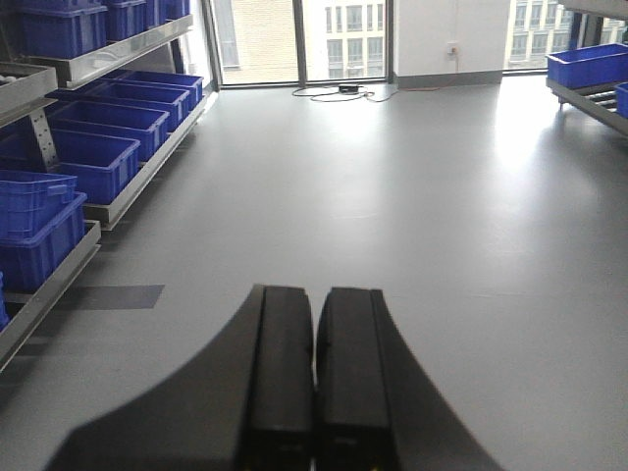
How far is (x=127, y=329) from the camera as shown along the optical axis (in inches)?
59.61

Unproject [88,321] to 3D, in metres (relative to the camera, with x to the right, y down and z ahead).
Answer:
(-0.710, 0.361, 1.561)

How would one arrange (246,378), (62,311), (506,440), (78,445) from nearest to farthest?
(78,445)
(246,378)
(506,440)
(62,311)

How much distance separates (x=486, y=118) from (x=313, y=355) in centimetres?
344.0

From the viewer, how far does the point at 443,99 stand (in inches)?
149.13

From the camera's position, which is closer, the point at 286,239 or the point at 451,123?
the point at 286,239

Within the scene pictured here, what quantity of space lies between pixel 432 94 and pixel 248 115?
59.31 inches

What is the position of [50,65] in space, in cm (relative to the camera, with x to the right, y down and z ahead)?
(-88.4, -50.1, 165.7)

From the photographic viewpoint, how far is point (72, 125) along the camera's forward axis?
2229 mm

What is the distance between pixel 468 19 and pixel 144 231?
3209 mm

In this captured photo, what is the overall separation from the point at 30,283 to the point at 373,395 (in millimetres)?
1468

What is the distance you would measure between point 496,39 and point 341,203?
264.1 centimetres

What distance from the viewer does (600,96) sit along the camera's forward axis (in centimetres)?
288.7

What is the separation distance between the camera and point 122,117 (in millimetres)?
2488

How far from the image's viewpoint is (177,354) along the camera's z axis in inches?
55.18

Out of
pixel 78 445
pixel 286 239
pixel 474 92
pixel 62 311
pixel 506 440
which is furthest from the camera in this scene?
pixel 474 92

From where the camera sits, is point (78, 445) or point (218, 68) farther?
point (218, 68)

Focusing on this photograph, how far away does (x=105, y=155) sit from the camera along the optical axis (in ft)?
6.810

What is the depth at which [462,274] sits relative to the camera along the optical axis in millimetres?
1683

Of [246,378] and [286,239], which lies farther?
[286,239]

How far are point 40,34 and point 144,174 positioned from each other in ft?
2.290

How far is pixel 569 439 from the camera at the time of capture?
1.093 m

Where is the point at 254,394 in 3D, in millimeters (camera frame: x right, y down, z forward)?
(-9, 32, 83)
